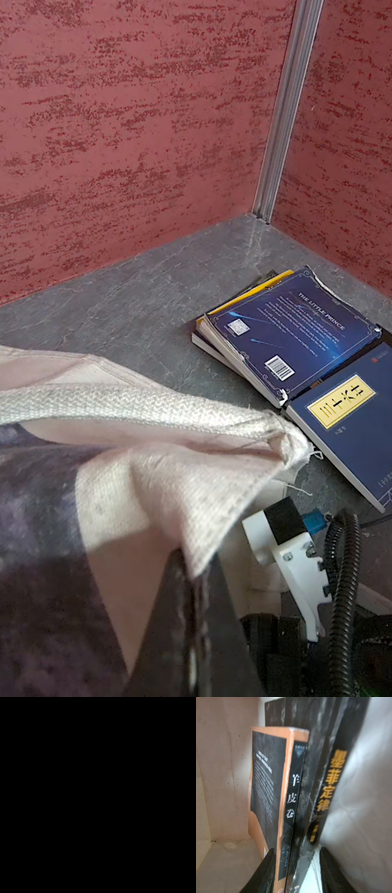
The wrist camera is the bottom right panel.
In 3D, how far are the fingertips from the brown-and-black paperback at (x=268, y=785)? A rough figure will do. Say it as you would aloud. Sixty-two millimetres
